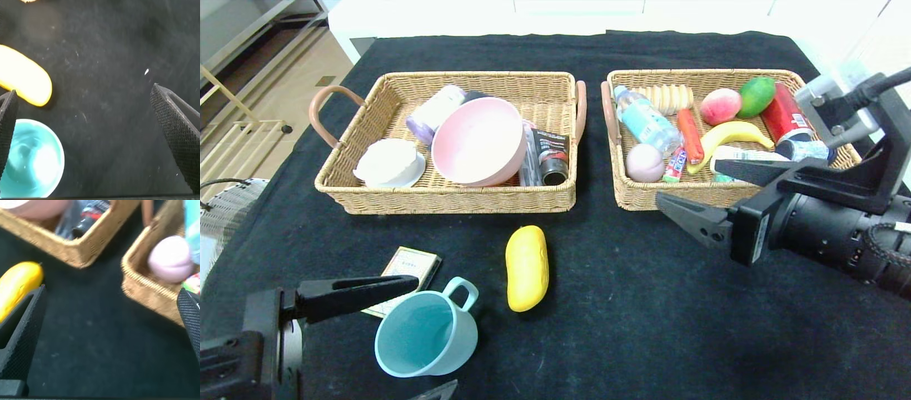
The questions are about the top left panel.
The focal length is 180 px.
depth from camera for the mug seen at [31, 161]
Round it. 24 centimetres
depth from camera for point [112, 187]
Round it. 27 centimetres
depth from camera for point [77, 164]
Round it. 26 centimetres
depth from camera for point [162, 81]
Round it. 38 centimetres
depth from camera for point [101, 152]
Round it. 28 centimetres
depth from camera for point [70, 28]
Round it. 36 centimetres
